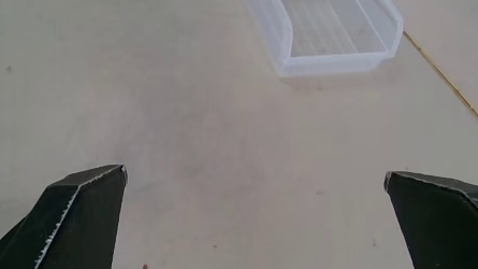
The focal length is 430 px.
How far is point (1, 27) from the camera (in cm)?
27.8
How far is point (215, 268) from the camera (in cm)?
22.0
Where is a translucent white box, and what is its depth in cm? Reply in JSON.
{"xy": [327, 16], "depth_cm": 35.8}
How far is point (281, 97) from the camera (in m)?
0.30
